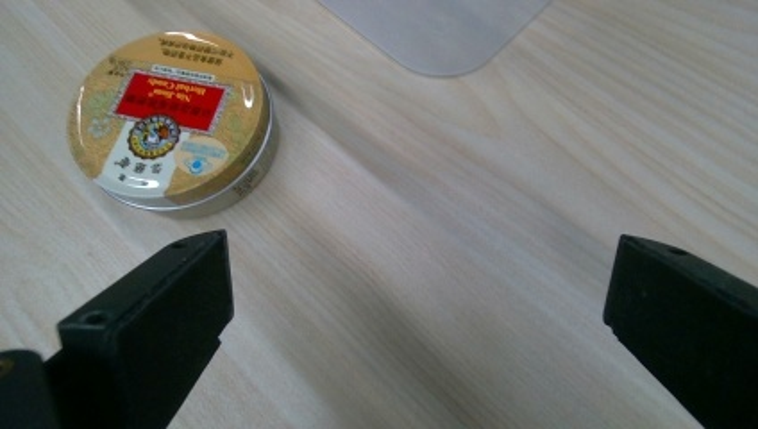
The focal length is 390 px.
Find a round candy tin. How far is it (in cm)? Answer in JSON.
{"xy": [172, 143], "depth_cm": 13.4}
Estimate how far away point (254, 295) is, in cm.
14.1
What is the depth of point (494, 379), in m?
0.132
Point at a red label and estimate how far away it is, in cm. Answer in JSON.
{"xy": [156, 93], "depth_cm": 14.1}
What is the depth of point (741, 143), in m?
0.159
